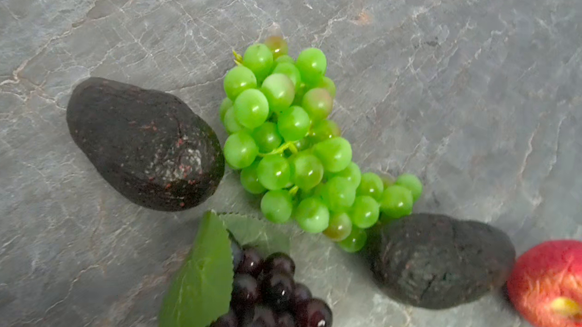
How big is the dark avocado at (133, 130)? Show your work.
Physical size ≈ 8.7 cm
Opposite edges: (82, 82), (206, 198)
Apparent size = √((206 − 82)² + (198 − 82)²) = 170 px
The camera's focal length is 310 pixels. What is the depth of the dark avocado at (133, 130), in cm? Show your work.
Depth = focal length × physical size ÷ apparent size = 310 × 8.7 ÷ 170 = 15.9 cm
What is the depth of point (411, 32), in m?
0.28
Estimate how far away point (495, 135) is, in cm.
25.5
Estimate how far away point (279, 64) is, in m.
0.19
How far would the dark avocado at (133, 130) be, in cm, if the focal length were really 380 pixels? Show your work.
Depth = focal length × physical size ÷ apparent size = 380 × 8.7 ÷ 170 = 19.4 cm
